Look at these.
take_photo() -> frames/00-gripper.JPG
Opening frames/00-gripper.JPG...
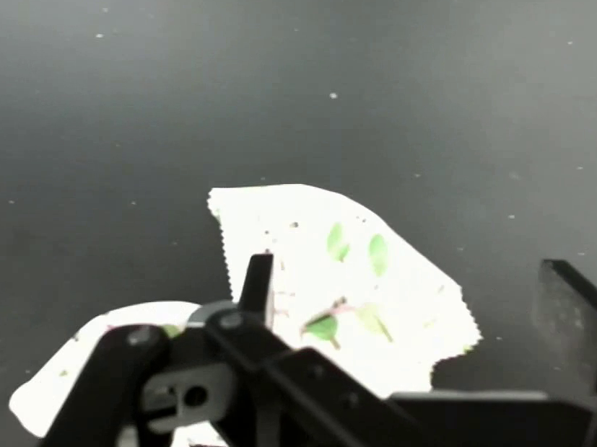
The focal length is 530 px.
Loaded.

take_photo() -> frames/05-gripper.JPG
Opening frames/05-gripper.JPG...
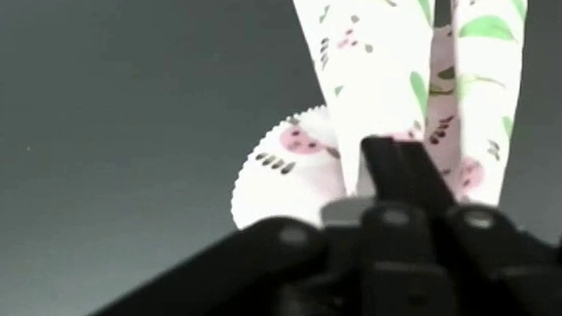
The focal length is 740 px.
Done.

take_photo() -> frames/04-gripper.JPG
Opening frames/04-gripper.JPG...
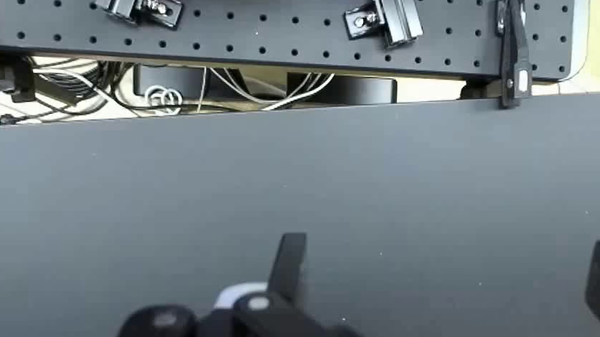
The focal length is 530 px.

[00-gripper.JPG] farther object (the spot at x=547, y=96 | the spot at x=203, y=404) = spot at x=547, y=96
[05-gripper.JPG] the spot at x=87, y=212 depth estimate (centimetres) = 51.1
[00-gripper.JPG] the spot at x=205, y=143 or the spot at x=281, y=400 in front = spot at x=281, y=400
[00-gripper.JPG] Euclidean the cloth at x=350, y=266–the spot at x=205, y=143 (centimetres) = 9.3
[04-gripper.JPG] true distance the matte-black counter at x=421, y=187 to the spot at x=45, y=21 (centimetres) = 38.3
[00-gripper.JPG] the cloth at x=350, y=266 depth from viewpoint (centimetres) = 24.1
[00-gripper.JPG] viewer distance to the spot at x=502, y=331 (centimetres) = 24.5
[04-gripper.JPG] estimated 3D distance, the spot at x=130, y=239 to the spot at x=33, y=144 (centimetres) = 12.0
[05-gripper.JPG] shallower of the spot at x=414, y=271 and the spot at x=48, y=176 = spot at x=414, y=271
